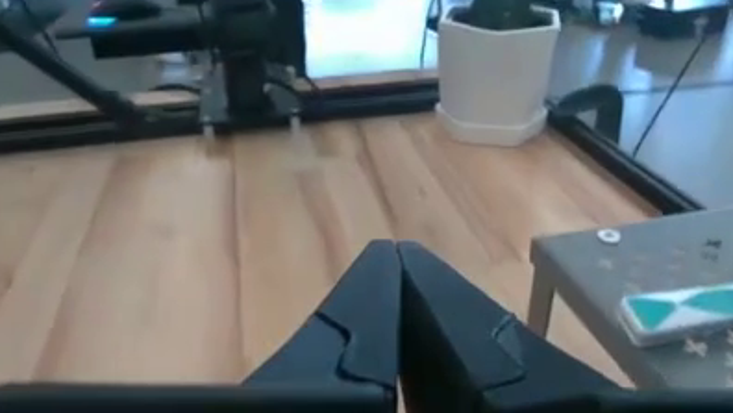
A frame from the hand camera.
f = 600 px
Compare point column 352, row 350 with point column 543, row 30: which one is closer to the camera?
(A) point column 543, row 30 (B) point column 352, row 350
B
Distance of point column 543, row 30 relative to point column 352, row 350?
(A) 1.216 m (B) 0.615 m (C) 2.402 m
B
What's the distance to point column 63, row 26 from the camera position?
(A) 0.999 m (B) 2.738 m (C) 0.603 m (D) 1.654 m
A
What depth would a depth sensor at the camera report for point column 136, row 108?
(A) 1.554 m (B) 0.716 m
B
Depth to point column 128, row 302, please.
(A) 0.826 m (B) 0.461 m (C) 0.144 m (D) 0.258 m
B
Depth of point column 513, row 143 from the viewer?
(A) 0.688 m (B) 0.129 m (C) 0.394 m (D) 0.225 m
A
Work out how far point column 197, row 178 is from the camera's viewpoint.
(A) 1.065 m (B) 0.635 m
B
